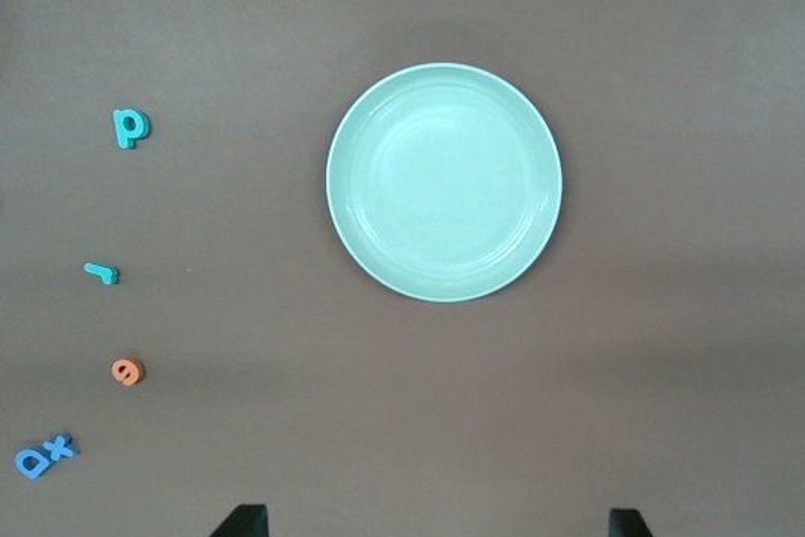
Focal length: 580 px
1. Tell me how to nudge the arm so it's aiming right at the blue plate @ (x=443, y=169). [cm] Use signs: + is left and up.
[2.0, 14.2]
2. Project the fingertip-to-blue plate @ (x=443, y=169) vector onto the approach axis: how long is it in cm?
35.9
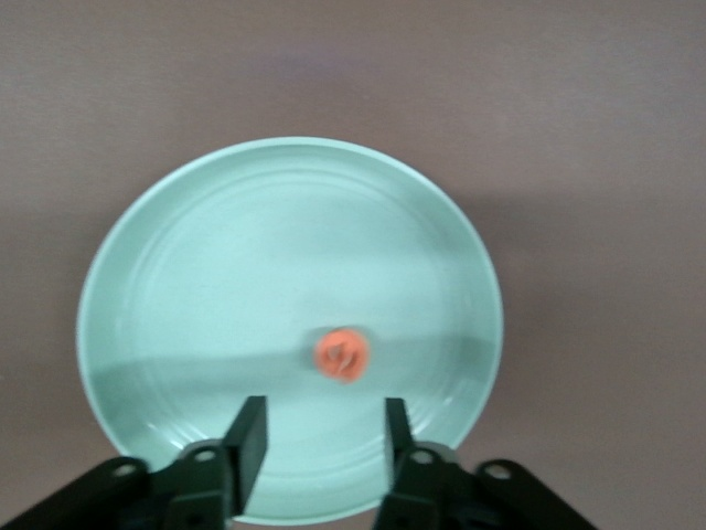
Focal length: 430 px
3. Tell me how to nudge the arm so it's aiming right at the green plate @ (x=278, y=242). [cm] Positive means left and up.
[2.7, 6.6]
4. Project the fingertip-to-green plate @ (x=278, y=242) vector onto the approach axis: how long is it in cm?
5.4
